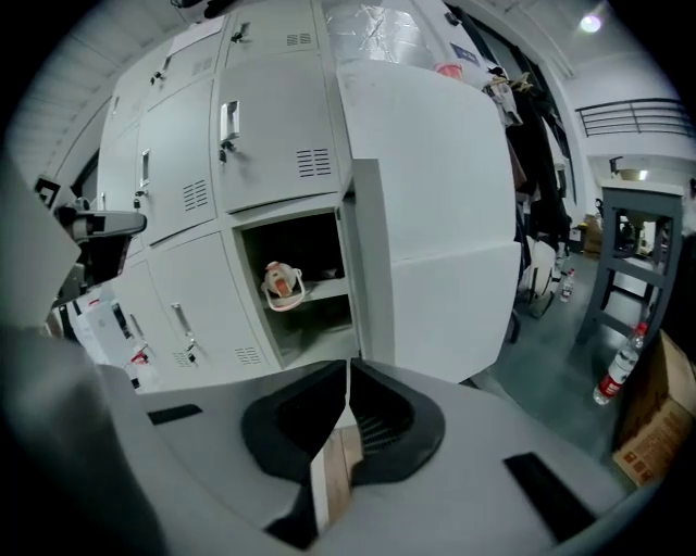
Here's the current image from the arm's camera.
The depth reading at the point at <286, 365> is 0.453 m.
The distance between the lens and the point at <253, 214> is 0.323 m.
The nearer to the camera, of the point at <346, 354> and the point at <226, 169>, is the point at <226, 169>.
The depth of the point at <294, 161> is 0.300 m.
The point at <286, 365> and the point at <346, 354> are 0.188 m apart.
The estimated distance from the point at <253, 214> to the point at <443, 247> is 0.448 m.
